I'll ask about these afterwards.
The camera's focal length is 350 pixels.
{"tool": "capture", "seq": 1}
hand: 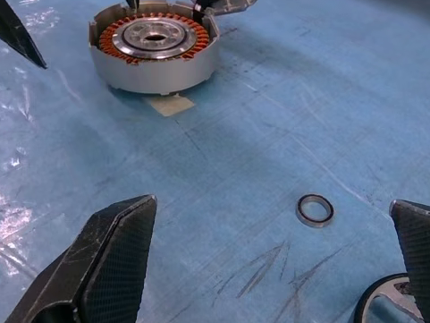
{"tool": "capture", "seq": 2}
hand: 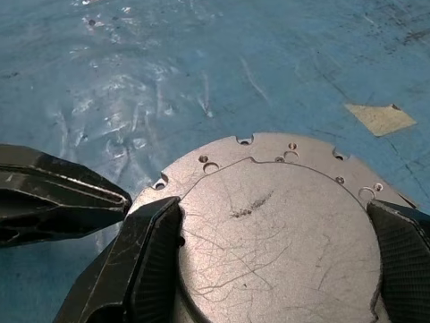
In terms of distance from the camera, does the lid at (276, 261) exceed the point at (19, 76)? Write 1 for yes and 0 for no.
0
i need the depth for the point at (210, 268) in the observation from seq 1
The camera is 166 mm from the point at (210, 268) in the observation from seq 1.
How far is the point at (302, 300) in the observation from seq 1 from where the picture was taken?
Around 156 mm.
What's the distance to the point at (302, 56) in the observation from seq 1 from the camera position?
Approximately 303 mm.
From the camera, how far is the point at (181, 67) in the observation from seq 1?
241 mm.
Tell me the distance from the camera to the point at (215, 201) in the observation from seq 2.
The point at (215, 201) in the observation from seq 2 sits about 102 mm away.
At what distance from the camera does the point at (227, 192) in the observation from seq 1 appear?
I'd say 199 mm.
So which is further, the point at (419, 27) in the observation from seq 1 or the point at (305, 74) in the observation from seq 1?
The point at (419, 27) in the observation from seq 1 is further.
